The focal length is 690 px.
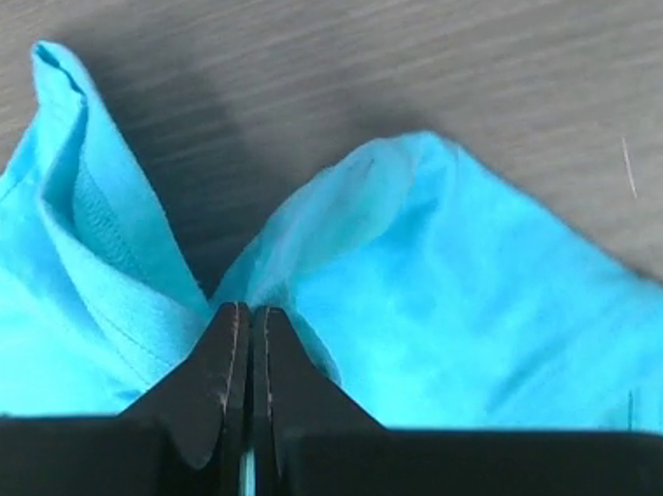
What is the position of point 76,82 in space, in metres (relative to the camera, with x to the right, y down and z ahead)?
(-0.080, -0.052, 0.206)

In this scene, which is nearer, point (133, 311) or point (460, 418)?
point (133, 311)

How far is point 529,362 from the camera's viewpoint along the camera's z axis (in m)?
0.215

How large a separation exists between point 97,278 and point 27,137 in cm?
6.0

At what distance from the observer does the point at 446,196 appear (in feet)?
0.692

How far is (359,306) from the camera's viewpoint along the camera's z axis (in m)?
0.217

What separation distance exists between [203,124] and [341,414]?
0.158 metres

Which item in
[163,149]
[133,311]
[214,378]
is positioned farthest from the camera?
[163,149]

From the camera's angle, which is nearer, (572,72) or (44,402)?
(572,72)

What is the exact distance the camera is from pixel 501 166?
21.4 cm

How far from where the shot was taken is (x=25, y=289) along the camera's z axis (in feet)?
0.717

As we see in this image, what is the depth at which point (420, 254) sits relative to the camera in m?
0.214

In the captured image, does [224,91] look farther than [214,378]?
Yes

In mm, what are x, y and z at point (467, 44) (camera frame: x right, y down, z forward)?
(41, -61, 210)

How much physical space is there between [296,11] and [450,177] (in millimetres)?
71

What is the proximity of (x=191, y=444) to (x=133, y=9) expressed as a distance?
0.614 feet

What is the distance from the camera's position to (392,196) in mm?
201

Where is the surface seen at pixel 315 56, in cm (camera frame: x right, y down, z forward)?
(-0.5, -6.1, 21.7)

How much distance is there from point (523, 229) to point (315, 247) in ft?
0.213

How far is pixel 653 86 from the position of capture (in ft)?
0.670

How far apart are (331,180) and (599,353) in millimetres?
94

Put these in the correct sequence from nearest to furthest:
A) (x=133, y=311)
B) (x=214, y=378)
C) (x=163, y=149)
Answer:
1. (x=214, y=378)
2. (x=133, y=311)
3. (x=163, y=149)

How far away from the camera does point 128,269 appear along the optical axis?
200 mm
